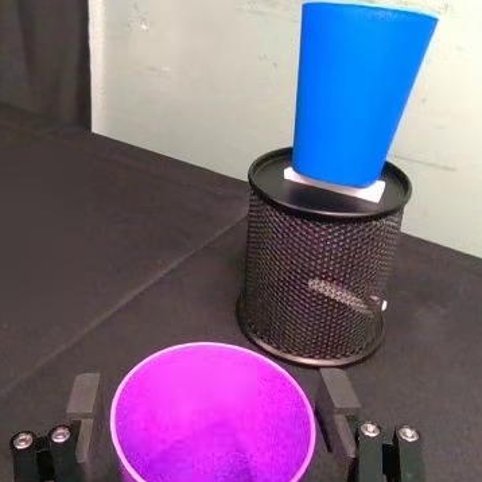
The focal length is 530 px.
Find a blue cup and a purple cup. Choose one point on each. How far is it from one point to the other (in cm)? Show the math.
Blue cup: at (356, 93), depth ~ 24.0 cm
Purple cup: at (212, 424), depth ~ 17.3 cm
Difference across the image ~ 14.3 cm
Depth difference = 24.0 - 17.3 = 6.7 cm
Straight-line distance = sqrt(difference across the image**2 + depth difference**2) = sqrt(14.3**2 + 6.7**2) = 15.8 cm
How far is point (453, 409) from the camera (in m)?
0.267
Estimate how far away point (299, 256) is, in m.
0.263
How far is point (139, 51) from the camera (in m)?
0.908
